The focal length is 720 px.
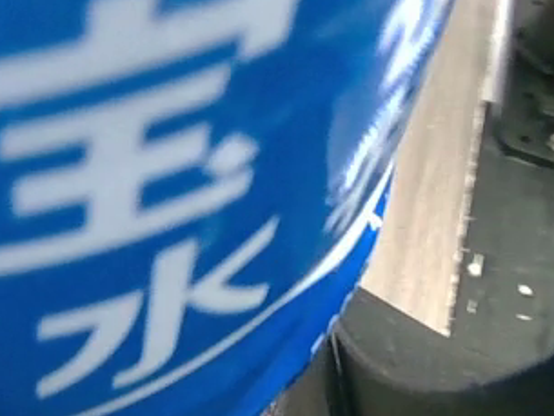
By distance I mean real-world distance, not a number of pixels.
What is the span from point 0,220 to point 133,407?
0.104ft

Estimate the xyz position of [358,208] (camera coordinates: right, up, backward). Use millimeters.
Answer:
(8, 0, -78)

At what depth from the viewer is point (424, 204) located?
0.439 m

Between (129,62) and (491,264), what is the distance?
0.401 metres

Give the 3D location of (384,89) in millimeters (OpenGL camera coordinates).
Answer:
(10, 11, -66)

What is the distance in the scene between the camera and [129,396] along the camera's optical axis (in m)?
0.075

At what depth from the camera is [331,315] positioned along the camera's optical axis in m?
0.089

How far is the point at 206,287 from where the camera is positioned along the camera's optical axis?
0.224 ft

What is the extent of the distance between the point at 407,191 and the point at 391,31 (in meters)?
0.386

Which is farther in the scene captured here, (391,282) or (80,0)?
(391,282)

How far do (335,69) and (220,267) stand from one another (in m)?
0.021

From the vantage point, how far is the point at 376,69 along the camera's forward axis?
2.49 inches

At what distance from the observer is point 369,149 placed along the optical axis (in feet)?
0.238

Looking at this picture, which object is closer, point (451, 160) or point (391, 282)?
point (391, 282)

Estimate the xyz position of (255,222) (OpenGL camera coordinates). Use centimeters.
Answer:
(-0.2, -0.1, -6.6)

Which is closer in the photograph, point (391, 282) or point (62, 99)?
point (62, 99)

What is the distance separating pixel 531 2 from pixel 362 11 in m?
0.543

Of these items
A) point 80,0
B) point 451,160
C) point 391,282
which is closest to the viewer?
point 80,0

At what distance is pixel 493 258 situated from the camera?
42.7 cm

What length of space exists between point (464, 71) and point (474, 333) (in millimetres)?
197

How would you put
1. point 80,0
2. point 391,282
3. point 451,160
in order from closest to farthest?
point 80,0, point 391,282, point 451,160

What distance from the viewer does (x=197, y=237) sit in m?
0.063

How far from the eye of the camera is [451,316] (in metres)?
0.403
